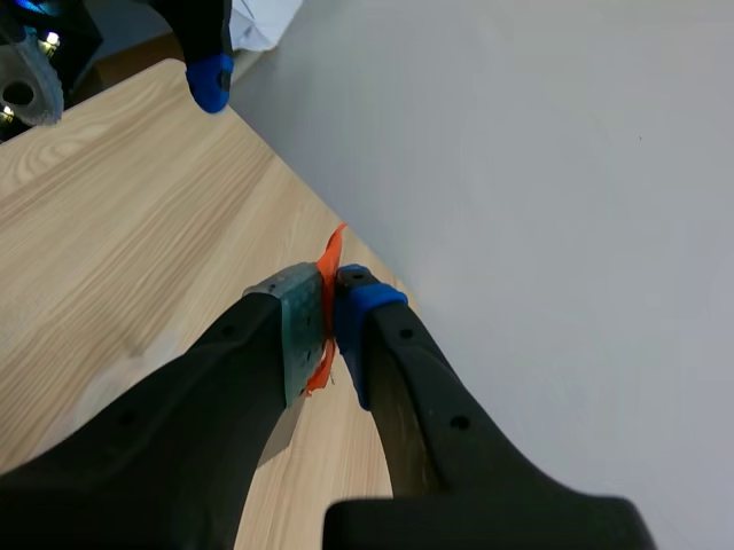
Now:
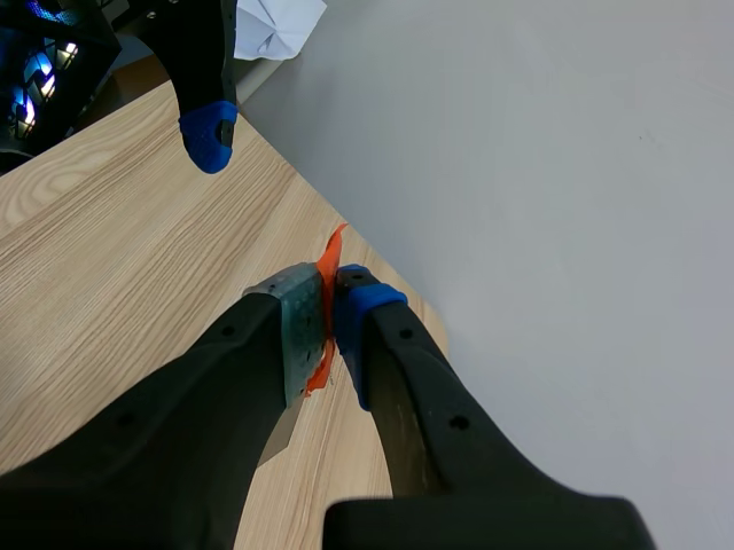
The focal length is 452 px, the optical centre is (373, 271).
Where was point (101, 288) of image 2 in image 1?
[102, 241]
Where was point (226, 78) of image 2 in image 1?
[224, 38]
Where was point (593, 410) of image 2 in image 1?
[552, 373]
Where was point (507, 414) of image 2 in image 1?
[475, 381]
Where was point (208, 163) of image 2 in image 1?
[210, 103]
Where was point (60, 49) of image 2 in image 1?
[40, 40]
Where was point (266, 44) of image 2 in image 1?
[245, 35]
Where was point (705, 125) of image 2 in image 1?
[642, 110]
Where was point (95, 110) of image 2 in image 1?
[77, 100]
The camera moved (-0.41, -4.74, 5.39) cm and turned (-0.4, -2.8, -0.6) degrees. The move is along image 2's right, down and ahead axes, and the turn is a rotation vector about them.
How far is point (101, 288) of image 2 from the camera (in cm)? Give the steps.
In image 1: (102, 241)
Lens distortion: small
Without the rotation = (102, 241) rotated by (0.4, 2.8, 0.6) degrees = (131, 236)
Parallax in y = 236 - 288 = -52 px
Pixels from centre = 236 - 271 = -35 px
Depth = (focal length * move down - pixels from centre * move ahead) / parallax = (452 * (-4.74) - (-35) * 5.39) / (-52) = (-2142.48 - (-188.65)) / (-52) = -1953.83 / (-52) = 37.6 cm
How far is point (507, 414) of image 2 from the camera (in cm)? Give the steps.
In image 1: (475, 381)
Lens distortion: small
Without the rotation = (475, 381) rotated by (0.4, 2.8, 0.6) degrees = (497, 380)
Parallax in y = 380 - 414 = -34 px
Pixels from centre = 380 - 271 = 109 px
Depth = (focal length * move down - pixels from centre * move ahead) / parallax = (452 * (-4.74) - 109 * 5.39) / (-34) = (-2142.48 - 587.51) / (-34) = -2729.99 / (-34) = 80.3 cm
